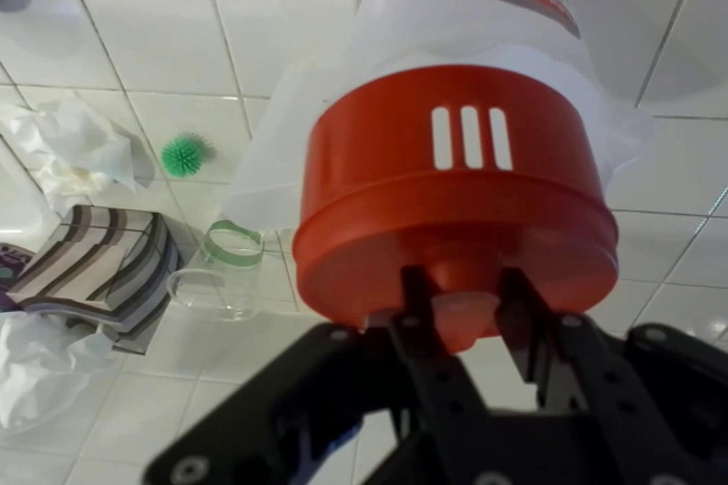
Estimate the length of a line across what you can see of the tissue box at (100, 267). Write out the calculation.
Actual span ~ 13.4 cm
Edges: (79, 318), (124, 209)
Apparent span = sqrt((124 - 79)**2 + (318 - 209)**2) = 118 px
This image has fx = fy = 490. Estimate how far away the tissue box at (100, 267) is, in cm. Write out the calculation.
Depth = focal length * actual span / apparent span = 490 * 13.4 / 118 = 55.6 cm
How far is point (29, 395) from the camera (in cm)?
48.5
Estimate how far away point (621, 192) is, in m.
0.47
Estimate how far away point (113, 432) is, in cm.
62.5
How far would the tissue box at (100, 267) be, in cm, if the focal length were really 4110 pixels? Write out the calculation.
Depth = focal length * actual span / apparent span = 4110 * 13.4 / 118 = 466.7 cm
